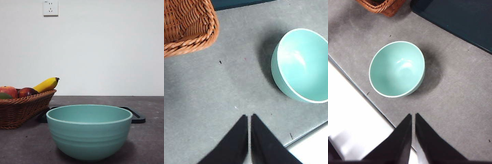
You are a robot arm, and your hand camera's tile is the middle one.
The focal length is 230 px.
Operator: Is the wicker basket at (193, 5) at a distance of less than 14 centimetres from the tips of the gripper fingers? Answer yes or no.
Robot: no
